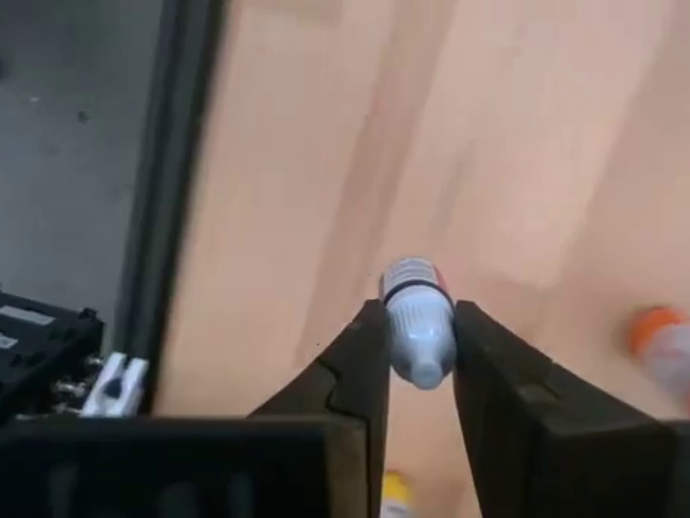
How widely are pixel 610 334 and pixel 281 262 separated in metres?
0.181

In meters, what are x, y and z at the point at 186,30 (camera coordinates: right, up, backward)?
(-0.071, 0.103, -0.215)

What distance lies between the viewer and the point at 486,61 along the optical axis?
0.693 ft

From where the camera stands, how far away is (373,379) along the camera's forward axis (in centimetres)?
7.2

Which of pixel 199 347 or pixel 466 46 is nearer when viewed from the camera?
pixel 466 46

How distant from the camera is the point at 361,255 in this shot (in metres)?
0.241

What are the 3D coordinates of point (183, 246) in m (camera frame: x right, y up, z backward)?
(-0.083, 0.006, -0.248)

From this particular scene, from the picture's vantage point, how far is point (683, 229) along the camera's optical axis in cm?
22.3

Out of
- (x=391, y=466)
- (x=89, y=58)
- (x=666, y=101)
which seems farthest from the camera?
(x=89, y=58)

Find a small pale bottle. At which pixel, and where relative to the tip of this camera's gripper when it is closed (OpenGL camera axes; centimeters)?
[416,311], offset (-0.3, 0.7, 0.7)

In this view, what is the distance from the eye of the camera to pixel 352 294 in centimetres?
24.7

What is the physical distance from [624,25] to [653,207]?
0.288 ft

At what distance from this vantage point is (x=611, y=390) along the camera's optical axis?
25.0cm

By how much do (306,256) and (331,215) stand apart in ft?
0.084

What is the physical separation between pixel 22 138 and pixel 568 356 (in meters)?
1.065

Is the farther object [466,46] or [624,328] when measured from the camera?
[624,328]

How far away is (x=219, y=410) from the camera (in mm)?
273

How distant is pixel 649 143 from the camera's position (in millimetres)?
214
